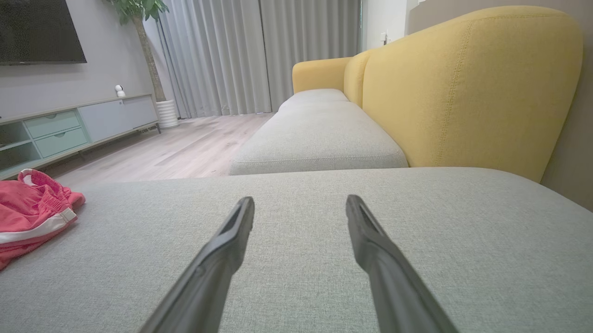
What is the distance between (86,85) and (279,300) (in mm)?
3210

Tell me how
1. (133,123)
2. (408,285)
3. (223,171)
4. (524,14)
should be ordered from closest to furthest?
(408,285) < (524,14) < (223,171) < (133,123)

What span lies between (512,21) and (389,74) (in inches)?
19.46

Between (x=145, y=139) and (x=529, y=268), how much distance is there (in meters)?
3.28

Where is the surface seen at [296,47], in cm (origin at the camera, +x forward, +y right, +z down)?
(335.6, -1.0, -204.2)

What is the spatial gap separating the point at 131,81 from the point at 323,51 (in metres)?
2.64

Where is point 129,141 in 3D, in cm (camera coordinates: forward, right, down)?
(268.0, -199.4, -52.2)

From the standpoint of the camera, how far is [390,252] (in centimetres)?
7.5

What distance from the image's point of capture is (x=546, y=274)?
0.21 meters

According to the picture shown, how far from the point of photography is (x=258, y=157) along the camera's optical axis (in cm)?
71.2

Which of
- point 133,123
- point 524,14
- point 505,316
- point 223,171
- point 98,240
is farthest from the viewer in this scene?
point 133,123

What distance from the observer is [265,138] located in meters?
0.81

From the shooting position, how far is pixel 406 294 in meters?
0.06

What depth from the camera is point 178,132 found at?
114.14 inches

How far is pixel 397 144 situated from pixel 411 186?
392 mm

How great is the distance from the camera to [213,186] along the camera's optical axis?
0.45 metres

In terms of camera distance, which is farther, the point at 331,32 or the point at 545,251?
the point at 331,32

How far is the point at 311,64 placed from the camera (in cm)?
267.1

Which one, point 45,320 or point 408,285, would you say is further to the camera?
point 45,320

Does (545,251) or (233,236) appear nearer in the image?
(233,236)

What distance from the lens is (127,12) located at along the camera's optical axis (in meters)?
2.59

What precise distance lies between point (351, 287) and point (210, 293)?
17.8 cm

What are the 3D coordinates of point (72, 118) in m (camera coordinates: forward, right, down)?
(1.854, -1.900, -0.567)
